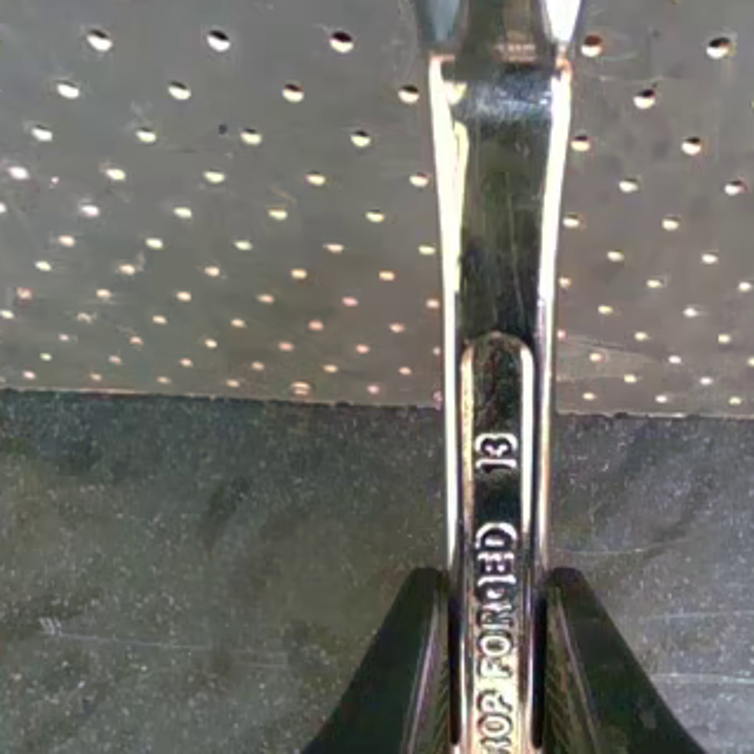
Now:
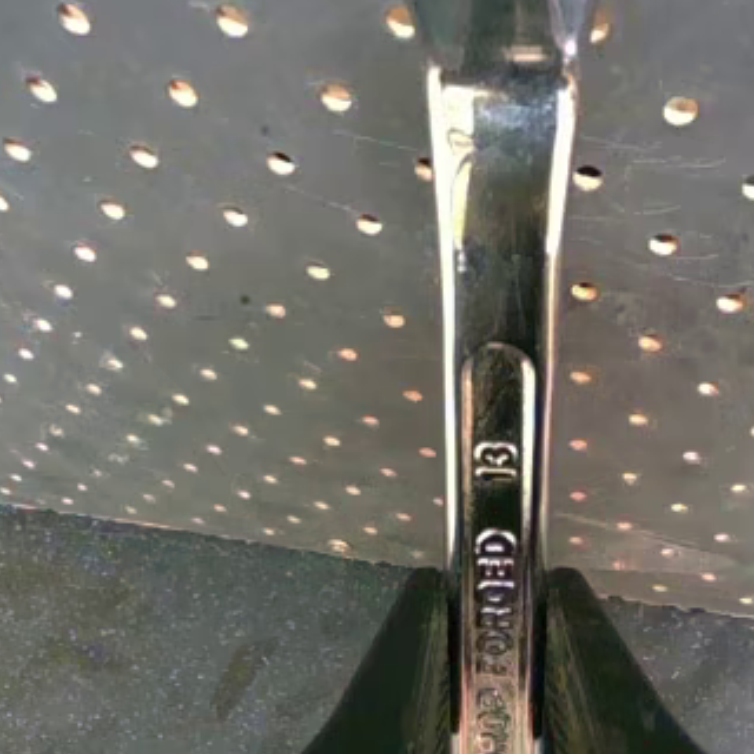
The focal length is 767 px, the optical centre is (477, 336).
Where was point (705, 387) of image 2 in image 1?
[627, 185]
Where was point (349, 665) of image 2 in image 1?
[321, 491]
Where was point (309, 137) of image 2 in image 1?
out of view
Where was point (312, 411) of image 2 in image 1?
[281, 242]
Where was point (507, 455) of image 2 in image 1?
moved
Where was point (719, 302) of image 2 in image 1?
[636, 100]
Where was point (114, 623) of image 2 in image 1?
[92, 480]
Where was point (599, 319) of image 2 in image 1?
hidden
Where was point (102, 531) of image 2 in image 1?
[66, 402]
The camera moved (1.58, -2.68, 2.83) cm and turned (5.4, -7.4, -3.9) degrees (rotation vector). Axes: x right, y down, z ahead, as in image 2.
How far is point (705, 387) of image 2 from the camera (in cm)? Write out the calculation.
Match in image 1: (627, 185)
Lens distortion: small
With the camera's turn undone = (627, 185) rotated by (-5.4, 7.4, 3.9) degrees = (738, 269)
Parallax in y = 269 - 387 = -118 px
Pixels from centre = 269 - 336 = -67 px
Depth = (focal length * move down - pixels from centre * move ahead) / parallax = (767 * (-2.68) - (-67) * 2.83) / (-118) = (-2055.56 - (-189.61)) / (-118) = -1865.95 / (-118) = 15.8 cm
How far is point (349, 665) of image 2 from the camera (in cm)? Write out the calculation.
Match in image 1: (321, 491)
Lens distortion: small
With the camera's turn undone = (321, 491) rotated by (-5.4, 7.4, 3.9) degrees = (407, 557)
Parallax in y = 557 - 665 = -108 px
Pixels from centre = 557 - 336 = 221 px
Depth = (focal length * move down - pixels from centre * move ahead) / parallax = (767 * (-2.68) - 221 * 2.83) / (-108) = (-2055.56 - 625.43) / (-108) = -2680.99 / (-108) = 24.8 cm
